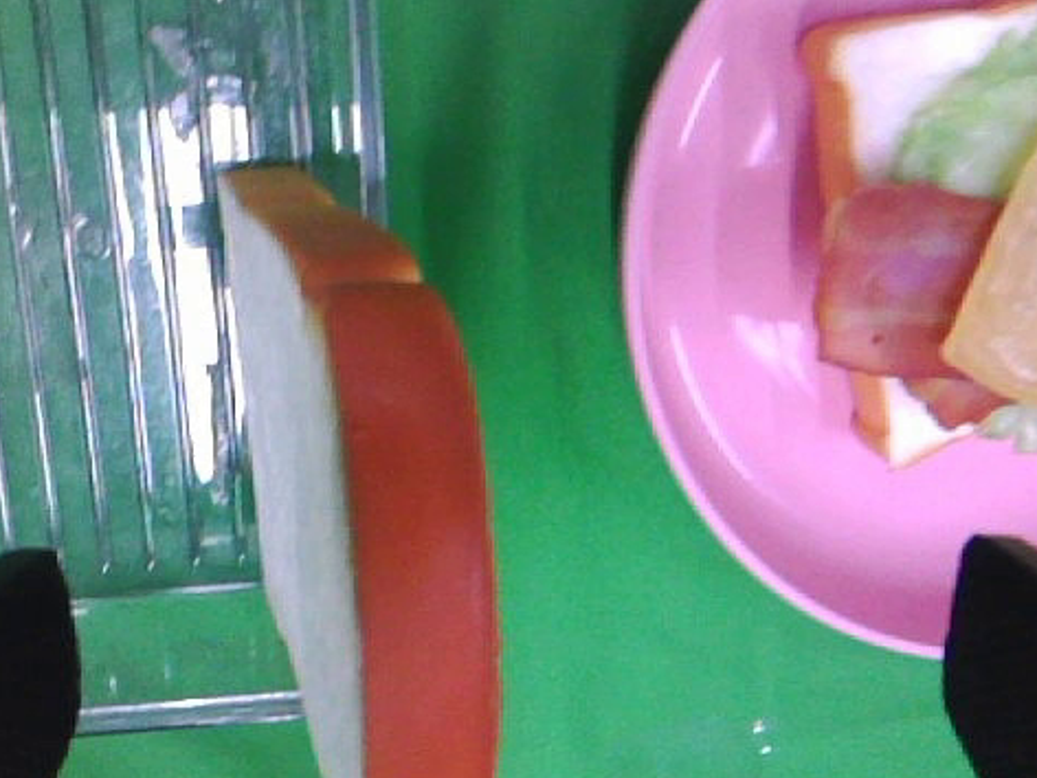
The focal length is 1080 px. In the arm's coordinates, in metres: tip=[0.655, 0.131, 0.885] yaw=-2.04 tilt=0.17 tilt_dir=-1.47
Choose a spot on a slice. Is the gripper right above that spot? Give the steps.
Slice: pixel (357, 387)
Spot straight below the gripper: (485, 532)
Offset right in the picture ≈ -0.017 m
Offset up in the picture ≈ 0.017 m
Picture right, in the arm's axes = (cos(yaw), sin(yaw)) = (cos(-2.04), sin(-2.04)) = (-0.452, -0.892)
Picture up, in the arm's axes = (-sin(yaw), cos(yaw)) = (0.892, -0.452)
Move = offset right · picture right + offset up · picture up = -0.017 · (-0.452, -0.892) + 0.017 · (0.892, -0.452) = (0.023, 0.007) m
New position = tip + move = (0.655, 0.131) + (0.023, 0.007) = (0.678, 0.138) m
Length of the move = √(0.023² + 0.007²) = 0.024 m
Lined up (within 0.02 m)? 0.024 ≥ 0.02, so no
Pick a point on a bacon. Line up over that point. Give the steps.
Bacon: pixel (904, 245)
Spot straight below the gripper: (485, 532)
Offset right in the picture ≈ 0.110 m
Offset up in the picture ≈ 0.018 m
Picture right, in the arm's axes = (cos(yaw), sin(yaw)) = (cos(-2.04), sin(-2.04)) = (-0.452, -0.892)
Picture up, in the arm's axes = (-sin(yaw), cos(yaw)) = (0.892, -0.452)
Move = offset right · picture right + offset up · picture up = 0.110 · (-0.452, -0.892) + 0.018 · (0.892, -0.452) = (-0.034, -0.106) m
New position = tip + move = (0.655, 0.131) + (-0.034, -0.106) = (0.621, 0.025) m
Length of the move = √((-0.034)² + (-0.106)²) = 0.111 m
Lined up to begin with (within 0.02 m)? 0.111 ≥ 0.02, so no
